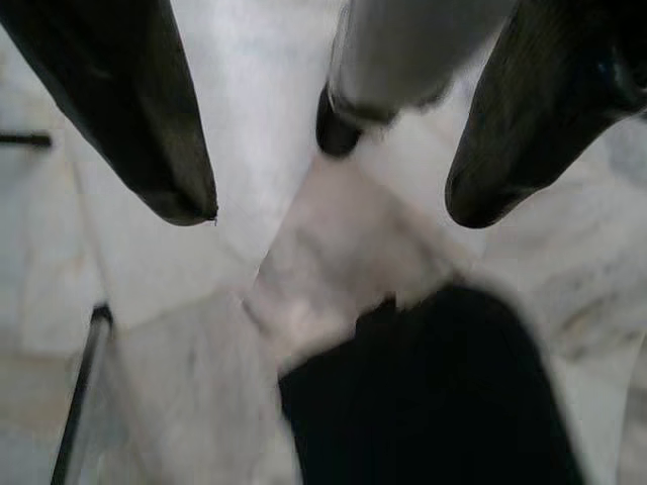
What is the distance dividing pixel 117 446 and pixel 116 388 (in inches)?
3.77

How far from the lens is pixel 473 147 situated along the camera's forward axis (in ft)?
0.287

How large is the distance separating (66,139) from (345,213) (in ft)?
1.426

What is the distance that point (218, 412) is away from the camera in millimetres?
654

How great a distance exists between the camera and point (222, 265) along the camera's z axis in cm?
63.2

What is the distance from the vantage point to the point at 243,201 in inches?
24.52

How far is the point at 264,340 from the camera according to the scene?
64.7 cm

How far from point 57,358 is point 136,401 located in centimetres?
14.0

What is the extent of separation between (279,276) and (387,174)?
0.760 ft

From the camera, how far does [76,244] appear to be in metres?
0.619

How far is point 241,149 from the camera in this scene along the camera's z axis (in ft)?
2.011

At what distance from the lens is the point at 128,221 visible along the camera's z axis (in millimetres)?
620

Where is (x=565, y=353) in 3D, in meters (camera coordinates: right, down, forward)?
(0.414, 0.181, 0.689)

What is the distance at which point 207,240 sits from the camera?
627 millimetres

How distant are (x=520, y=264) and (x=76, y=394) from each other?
66.8cm

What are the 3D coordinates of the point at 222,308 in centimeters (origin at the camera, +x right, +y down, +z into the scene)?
(-15.9, 9.6, 63.8)

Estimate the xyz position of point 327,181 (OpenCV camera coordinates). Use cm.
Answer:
(0.5, -10.2, 62.5)

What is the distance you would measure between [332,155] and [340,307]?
0.785 feet
